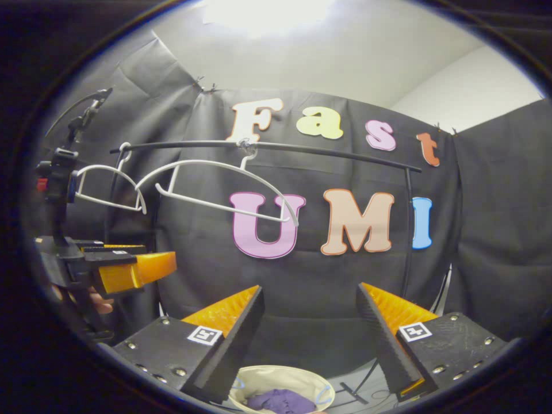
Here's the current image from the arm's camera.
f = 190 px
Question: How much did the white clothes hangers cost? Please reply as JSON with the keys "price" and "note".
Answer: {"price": null, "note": "The photo doesn't show what the hangers cost, so I can't tell."}

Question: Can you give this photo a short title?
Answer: Grippers Facing Hangers and Colorful Letters

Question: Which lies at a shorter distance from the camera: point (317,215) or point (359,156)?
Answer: point (359,156)

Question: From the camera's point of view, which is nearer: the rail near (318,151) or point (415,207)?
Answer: the rail near (318,151)

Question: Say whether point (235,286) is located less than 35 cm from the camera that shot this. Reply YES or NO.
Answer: NO

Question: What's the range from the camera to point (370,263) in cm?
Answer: 68.1 cm

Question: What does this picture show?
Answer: A wide-angle view past black and orange gripper fingers shows white hangers on a dark rail, a basket with purple fabric inside, and colorful letters reading "Fast UMI" on a black backdrop, with another gripper at the left.

